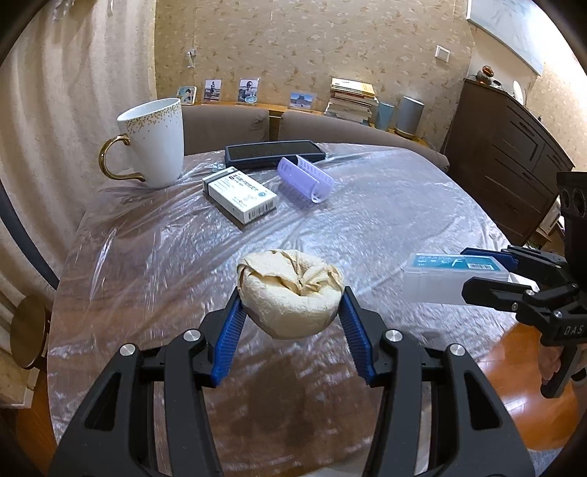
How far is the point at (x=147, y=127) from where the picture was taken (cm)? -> About 19.8 centimeters from the camera.
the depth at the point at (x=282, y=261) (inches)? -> 5.1 inches.
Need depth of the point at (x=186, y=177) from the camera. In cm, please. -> 29.6 centimeters or so.
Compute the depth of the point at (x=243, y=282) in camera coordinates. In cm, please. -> Approximately 12.0 centimeters.
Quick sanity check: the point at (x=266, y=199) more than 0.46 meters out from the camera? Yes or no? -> no
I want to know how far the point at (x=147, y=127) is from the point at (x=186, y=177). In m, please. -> ~0.106 meters
